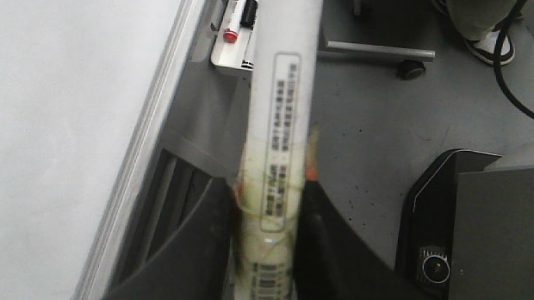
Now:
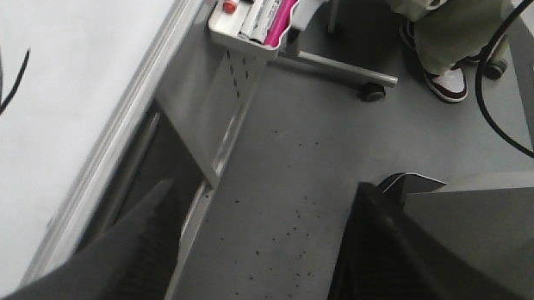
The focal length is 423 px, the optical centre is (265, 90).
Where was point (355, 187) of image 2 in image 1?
[406, 170]
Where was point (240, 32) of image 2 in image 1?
[244, 61]
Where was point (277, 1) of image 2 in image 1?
hidden
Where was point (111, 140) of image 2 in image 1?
[115, 217]
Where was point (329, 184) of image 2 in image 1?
[379, 171]
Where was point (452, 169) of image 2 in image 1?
[508, 136]
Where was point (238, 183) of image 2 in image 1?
hidden
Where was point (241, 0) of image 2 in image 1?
[241, 27]
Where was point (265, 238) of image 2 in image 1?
hidden
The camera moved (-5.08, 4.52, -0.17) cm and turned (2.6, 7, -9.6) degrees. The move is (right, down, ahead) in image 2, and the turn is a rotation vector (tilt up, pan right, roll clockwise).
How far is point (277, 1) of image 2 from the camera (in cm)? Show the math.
Same point in image 1: hidden, so can't triangulate
Depth: about 49.6 cm
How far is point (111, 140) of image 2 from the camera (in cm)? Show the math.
Same point in image 1: (115, 217)
Lens distortion: small
Without the rotation = (115, 217) rotated by (-2.6, -7, 9.6) degrees = (29, 213)
Shift in x = 29 - 111 = -82 px
Pixels from centre = 29 - 265 = -236 px
Depth = (focal length * move right - pixels from centre * move ahead) / shift = (423 * (-5.08) - (-236) * (-0.17)) / (-82) = (-2148.84 - 40.12) / (-82) = -2188.96 / (-82) = 26.7 cm
